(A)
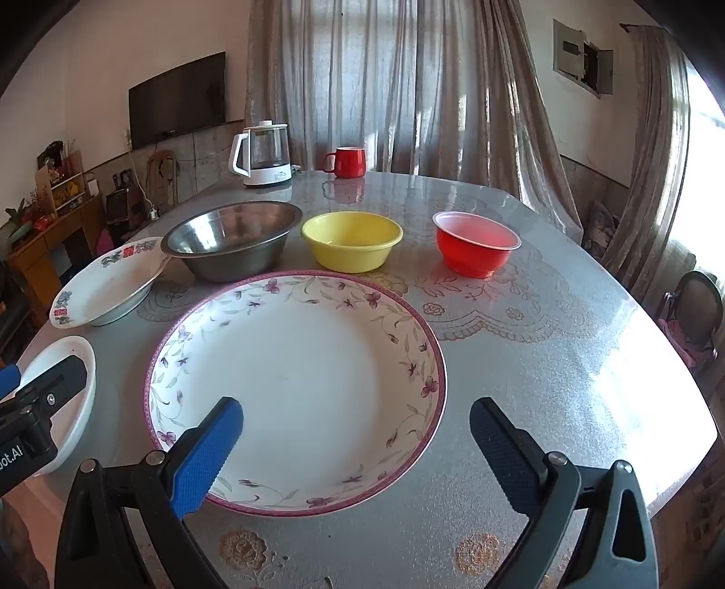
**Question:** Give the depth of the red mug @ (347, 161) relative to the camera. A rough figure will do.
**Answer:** 67 centimetres

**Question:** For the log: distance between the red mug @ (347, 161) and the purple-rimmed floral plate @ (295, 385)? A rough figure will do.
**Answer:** 68 centimetres

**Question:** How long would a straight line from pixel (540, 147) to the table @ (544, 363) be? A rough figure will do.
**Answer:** 195 centimetres

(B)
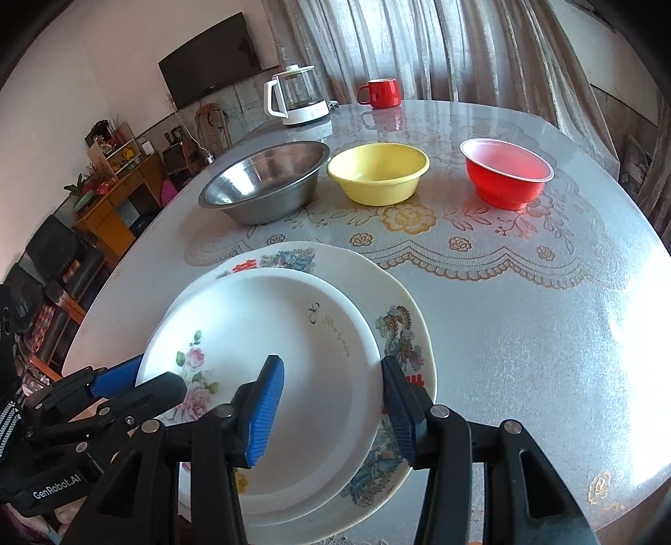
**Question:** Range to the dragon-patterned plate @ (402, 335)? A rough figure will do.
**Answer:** 13 centimetres

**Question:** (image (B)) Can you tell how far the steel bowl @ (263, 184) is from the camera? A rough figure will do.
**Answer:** 34 centimetres

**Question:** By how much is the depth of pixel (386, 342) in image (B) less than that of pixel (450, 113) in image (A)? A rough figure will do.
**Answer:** 123 centimetres

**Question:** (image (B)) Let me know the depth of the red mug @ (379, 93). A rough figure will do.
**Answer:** 54 centimetres

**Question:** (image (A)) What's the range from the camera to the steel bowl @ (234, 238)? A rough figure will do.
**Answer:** 34 centimetres

